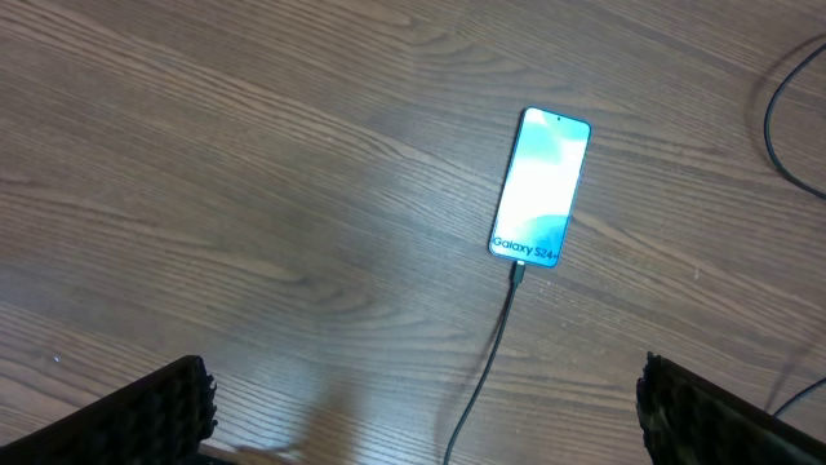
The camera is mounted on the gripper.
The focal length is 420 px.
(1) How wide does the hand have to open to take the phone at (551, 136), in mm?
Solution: Roughly 74 mm
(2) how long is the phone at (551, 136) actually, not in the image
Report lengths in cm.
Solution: Roughly 15.4 cm
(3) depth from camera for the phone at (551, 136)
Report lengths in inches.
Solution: Roughly 17.0 in
